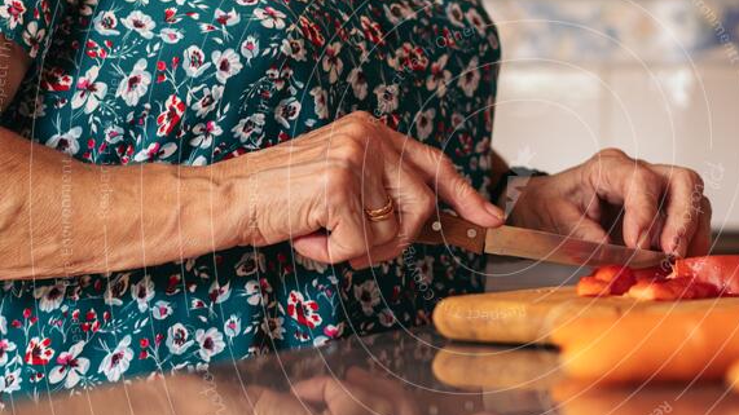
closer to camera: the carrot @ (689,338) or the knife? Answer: carrot
